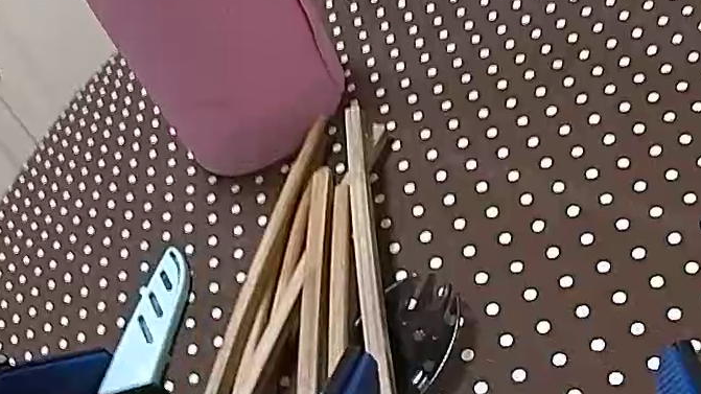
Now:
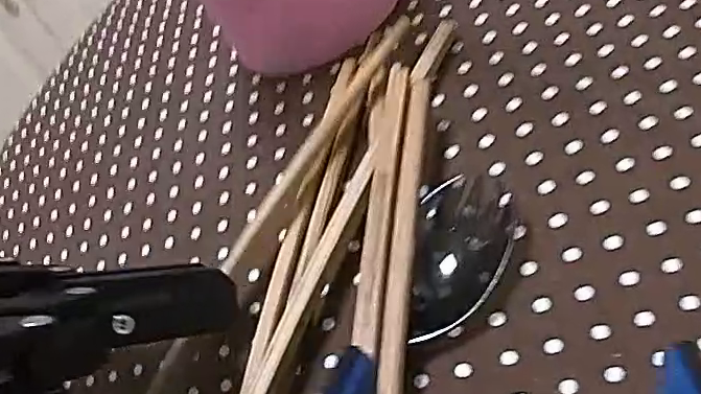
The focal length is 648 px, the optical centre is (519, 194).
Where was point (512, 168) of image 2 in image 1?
[450, 262]
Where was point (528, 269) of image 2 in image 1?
[466, 356]
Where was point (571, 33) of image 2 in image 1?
[503, 127]
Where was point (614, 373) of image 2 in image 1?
out of view
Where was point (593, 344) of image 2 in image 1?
out of view
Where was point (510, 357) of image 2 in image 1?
out of view
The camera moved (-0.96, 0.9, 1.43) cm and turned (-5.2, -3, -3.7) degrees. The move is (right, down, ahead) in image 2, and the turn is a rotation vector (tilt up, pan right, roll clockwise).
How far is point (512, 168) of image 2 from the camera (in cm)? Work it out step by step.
In image 1: (450, 262)
Lens distortion: small
Without the rotation = (450, 262) rotated by (5.2, 3, 3.7) degrees = (482, 199)
Disparity in y = 199 − 168 = 31 px
Pixels from centre = 199 − 194 = 5 px
Depth = (focal length × move down − pixels from centre × move ahead) ÷ disparity = (648 × 0.9 − 5 × 1.43) ÷ 31 = (583.2 − 7.15) ÷ 31 = 576.05 ÷ 31 = 18.6 cm
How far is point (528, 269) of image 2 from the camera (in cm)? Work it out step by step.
In image 1: (466, 356)
Lens distortion: small
Without the rotation = (466, 356) rotated by (5.2, 3, 3.7) degrees = (492, 292)
Disparity in x = 492 − 528 = -36 px
Pixels from centre = 492 − 519 = -27 px
Depth = (focal length × move right − pixels from centre × move ahead) ÷ disparity = (648 × (-0.96) − (-27) × 1.43) ÷ (-36) = (-622.08 − (-38.61)) ÷ (-36) = -583.47 ÷ (-36) = 16.2 cm
